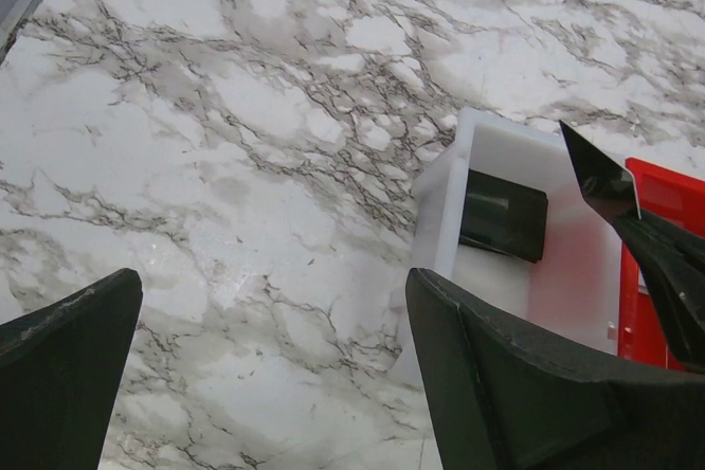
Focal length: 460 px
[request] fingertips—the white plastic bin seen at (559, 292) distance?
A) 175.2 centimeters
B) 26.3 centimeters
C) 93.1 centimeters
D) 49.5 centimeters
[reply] B
